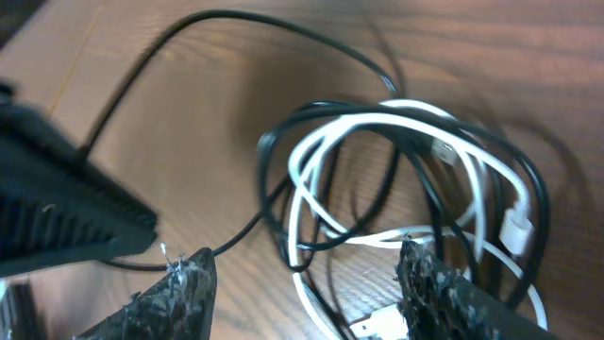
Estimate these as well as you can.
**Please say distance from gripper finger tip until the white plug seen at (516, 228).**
9.9 centimetres

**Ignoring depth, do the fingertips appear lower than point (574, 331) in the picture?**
no

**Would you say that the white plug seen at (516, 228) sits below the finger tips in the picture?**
no

